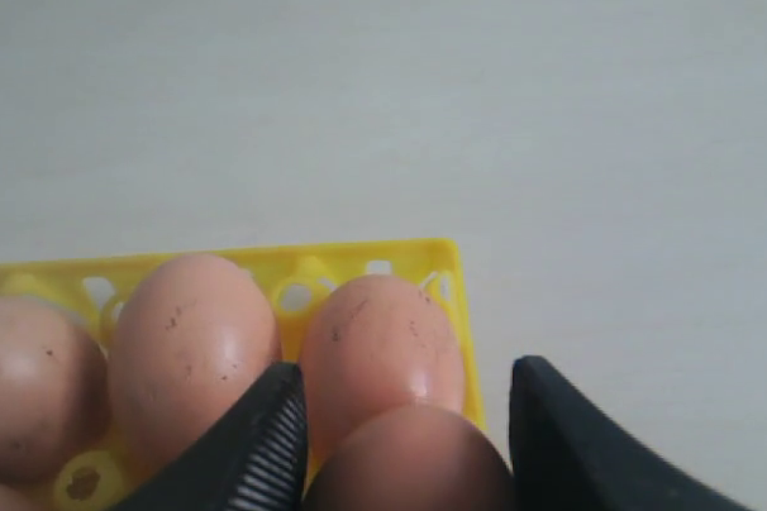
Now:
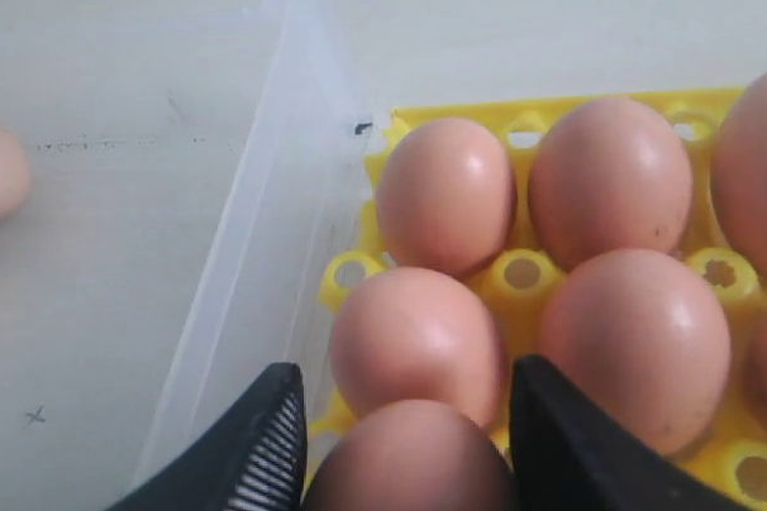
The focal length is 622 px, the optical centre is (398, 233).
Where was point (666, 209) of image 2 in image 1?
[21, 422]
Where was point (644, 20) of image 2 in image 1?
[225, 152]
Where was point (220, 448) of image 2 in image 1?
on the gripper
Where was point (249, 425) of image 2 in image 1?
on the gripper
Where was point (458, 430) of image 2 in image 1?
moved
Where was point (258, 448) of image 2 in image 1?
on the gripper
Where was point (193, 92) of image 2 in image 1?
out of view
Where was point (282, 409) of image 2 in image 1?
on the gripper
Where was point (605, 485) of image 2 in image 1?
on the gripper
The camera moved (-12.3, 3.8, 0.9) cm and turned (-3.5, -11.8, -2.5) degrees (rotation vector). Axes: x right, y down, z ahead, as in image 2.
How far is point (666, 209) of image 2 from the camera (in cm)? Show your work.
Match in image 1: (21, 422)
Lens distortion: small
With the camera's turn undone = (21, 422) rotated by (3.5, 11.8, 2.5) degrees = (177, 353)
Disparity in x = 177 - 666 = -489 px
Pixels from centre = 177 - 398 = -221 px
Depth = (focal length × move right - pixels from centre × move ahead) / disparity = (622 × (-12.3) - (-221) × 0.9) / (-489) = (-7650.6 - (-198.9)) / (-489) = -7451.7 / (-489) = 15.2 cm
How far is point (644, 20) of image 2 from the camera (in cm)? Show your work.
Match in image 1: (225, 152)
Lens distortion: small
With the camera's turn undone = (225, 152) rotated by (3.5, 11.8, 2.5) degrees = (361, 112)
Disparity in x = 361 - 644 = -283 px
Pixels from centre = 361 - 398 = -37 px
Depth = (focal length × move right - pixels from centre × move ahead) / disparity = (622 × (-12.3) - (-37) × 0.9) / (-283) = (-7650.6 - (-33.3)) / (-283) = -7617.3 / (-283) = 26.9 cm
